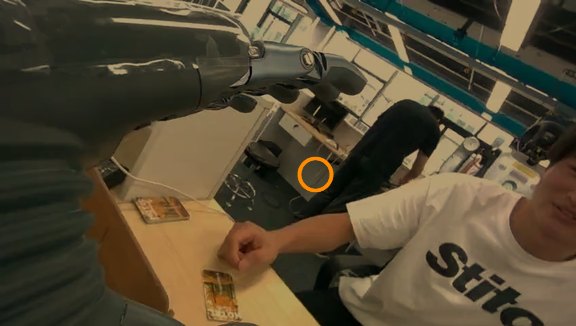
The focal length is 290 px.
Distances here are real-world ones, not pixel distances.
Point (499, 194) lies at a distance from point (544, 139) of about 135 centimeters.
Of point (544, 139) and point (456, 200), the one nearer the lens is point (456, 200).
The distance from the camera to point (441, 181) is 59 centimeters.
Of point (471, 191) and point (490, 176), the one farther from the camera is point (490, 176).
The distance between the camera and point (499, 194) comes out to 53 centimeters.
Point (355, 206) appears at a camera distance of 63 centimeters.
